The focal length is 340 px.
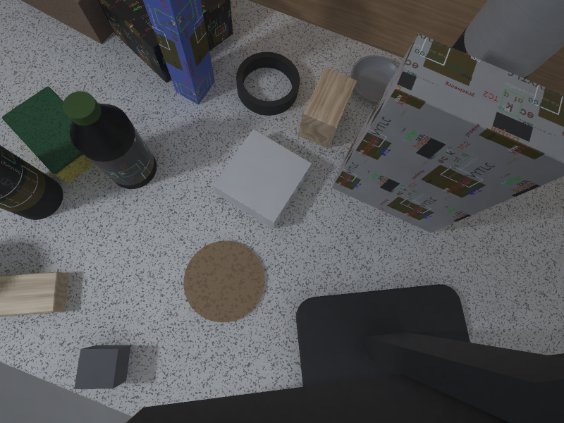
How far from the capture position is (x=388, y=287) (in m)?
0.455

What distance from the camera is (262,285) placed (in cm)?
43.9

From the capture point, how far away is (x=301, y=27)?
22.05 inches

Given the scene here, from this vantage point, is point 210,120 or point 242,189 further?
point 210,120

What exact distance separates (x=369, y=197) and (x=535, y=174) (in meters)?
0.199

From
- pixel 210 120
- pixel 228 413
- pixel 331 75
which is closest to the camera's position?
pixel 228 413

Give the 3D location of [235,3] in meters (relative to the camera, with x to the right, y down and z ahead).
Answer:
(-0.078, -0.343, 0.563)

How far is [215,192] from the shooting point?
469 millimetres

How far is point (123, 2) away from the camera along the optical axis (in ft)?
1.505

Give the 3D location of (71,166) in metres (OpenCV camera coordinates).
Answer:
(-0.270, -0.058, 0.437)

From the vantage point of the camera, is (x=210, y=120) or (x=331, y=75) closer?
(x=331, y=75)

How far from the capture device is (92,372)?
1.201ft

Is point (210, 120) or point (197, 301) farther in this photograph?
point (210, 120)

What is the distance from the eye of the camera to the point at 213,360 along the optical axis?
0.415 metres

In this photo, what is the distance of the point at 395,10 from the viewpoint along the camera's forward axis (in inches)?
21.37

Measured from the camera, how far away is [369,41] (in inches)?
24.21

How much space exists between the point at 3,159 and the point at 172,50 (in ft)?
0.713

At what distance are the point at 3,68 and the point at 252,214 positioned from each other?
42.6 cm

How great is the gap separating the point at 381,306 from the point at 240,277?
0.185 m

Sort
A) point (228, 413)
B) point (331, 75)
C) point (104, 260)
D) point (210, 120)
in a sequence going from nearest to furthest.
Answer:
point (228, 413)
point (104, 260)
point (331, 75)
point (210, 120)

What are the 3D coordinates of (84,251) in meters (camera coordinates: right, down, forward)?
(-0.254, 0.051, 0.438)

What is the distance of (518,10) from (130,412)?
1.886 feet

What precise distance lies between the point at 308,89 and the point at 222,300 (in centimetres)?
33.8
